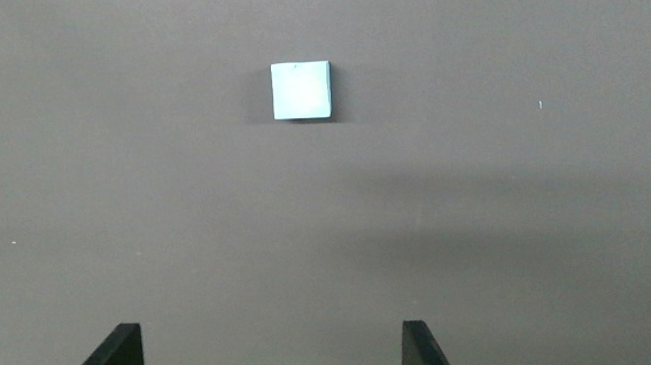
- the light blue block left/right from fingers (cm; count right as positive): 1
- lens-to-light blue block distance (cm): 49
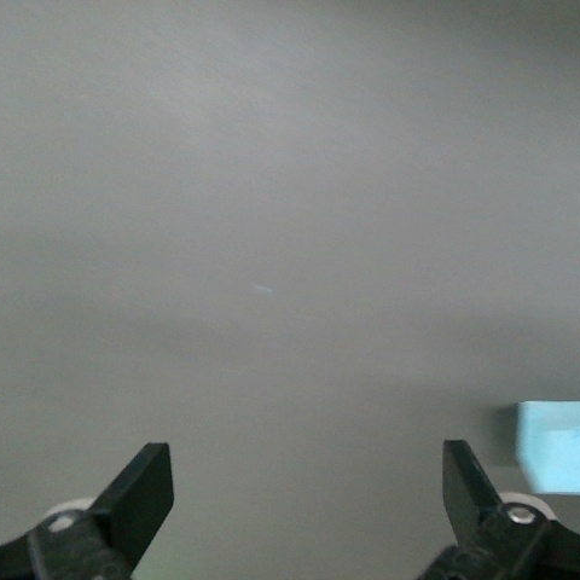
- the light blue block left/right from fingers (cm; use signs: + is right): 20
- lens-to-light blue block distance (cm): 39
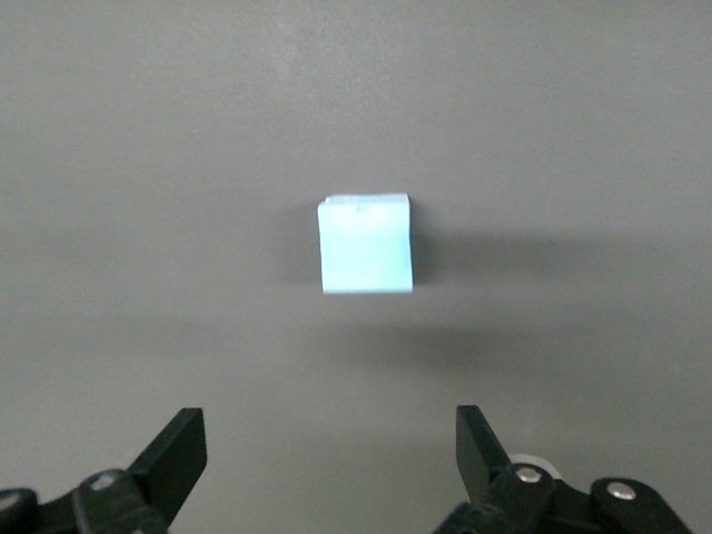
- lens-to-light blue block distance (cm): 29
